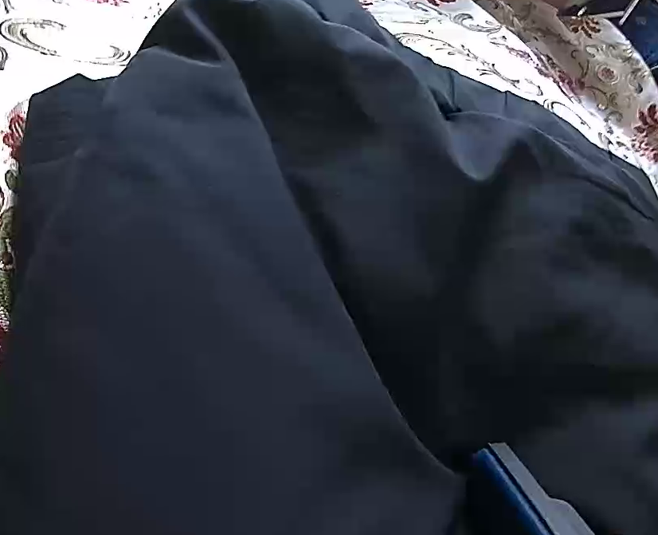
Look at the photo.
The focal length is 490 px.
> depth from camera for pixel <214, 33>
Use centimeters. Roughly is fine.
13 cm
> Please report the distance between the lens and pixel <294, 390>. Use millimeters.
95 mm
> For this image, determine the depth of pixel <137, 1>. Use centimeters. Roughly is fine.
25 cm
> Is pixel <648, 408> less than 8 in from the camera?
Yes
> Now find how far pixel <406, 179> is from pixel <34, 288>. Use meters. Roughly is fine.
0.10 m
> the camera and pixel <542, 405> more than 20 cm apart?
No
